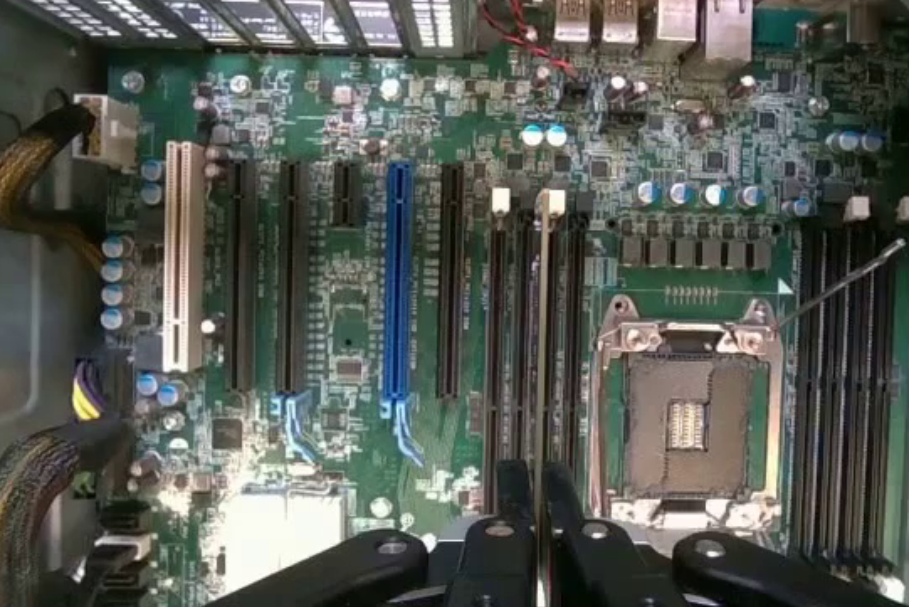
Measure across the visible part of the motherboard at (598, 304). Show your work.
Actual size ≈ 32.1 cm
Edge pixels: (105, 338), (908, 283)
Size in the image = √((908 - 105)² + (338 - 283)²) = 805 px
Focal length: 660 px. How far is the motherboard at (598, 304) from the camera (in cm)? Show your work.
Distance = focal length · actual size / size in the image = 660 · 32.1 / 805 = 26.3 cm
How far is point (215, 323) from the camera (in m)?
0.251
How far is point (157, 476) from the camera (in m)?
0.260
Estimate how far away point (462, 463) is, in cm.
26.4
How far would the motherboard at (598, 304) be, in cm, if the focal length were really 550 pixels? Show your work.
Distance = focal length · actual size / size in the image = 550 · 32.1 / 805 = 21.9 cm
